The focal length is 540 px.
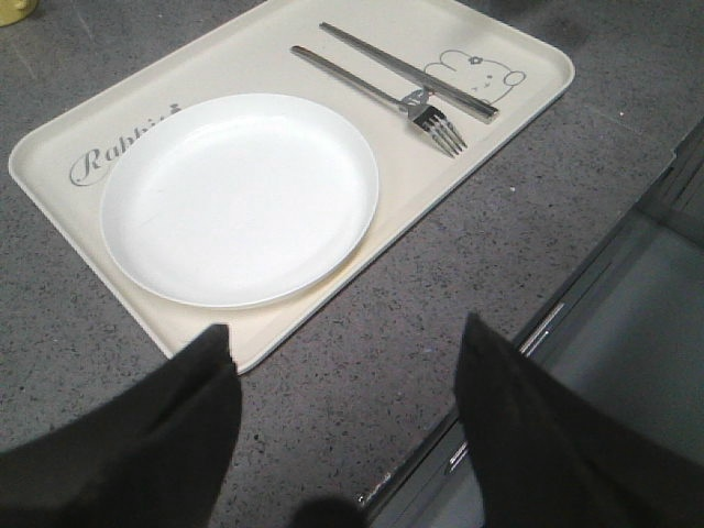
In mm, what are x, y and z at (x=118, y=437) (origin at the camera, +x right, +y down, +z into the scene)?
(-31, 26, 72)

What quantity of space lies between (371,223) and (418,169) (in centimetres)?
5.9

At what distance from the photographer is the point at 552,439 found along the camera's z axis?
7.9 cm

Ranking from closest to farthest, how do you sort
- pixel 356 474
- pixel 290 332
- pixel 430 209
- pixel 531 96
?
pixel 356 474 < pixel 290 332 < pixel 430 209 < pixel 531 96

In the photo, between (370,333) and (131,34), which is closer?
(370,333)

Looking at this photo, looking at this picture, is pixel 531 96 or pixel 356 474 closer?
pixel 356 474

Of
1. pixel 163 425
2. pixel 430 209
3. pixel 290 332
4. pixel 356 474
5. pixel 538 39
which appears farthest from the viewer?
pixel 538 39

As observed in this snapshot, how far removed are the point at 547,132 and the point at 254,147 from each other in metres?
0.218

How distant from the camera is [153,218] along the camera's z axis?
1.210 ft

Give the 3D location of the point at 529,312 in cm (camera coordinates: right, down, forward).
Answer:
(10.5, 4.3, 32.1)

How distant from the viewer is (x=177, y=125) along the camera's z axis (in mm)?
401

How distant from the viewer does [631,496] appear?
6.4cm

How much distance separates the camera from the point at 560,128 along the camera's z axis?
0.405m

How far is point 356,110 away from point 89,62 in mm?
249

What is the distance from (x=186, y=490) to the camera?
0.285 feet

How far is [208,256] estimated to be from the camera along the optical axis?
348 millimetres

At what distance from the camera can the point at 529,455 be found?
85 mm

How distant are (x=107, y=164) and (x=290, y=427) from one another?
9.59 inches

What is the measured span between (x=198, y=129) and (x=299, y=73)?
103mm

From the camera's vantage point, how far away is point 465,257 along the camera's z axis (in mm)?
345

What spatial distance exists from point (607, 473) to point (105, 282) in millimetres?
322

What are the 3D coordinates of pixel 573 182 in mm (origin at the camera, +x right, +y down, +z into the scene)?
(153, -40, 375)

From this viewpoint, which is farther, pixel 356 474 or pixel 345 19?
pixel 345 19
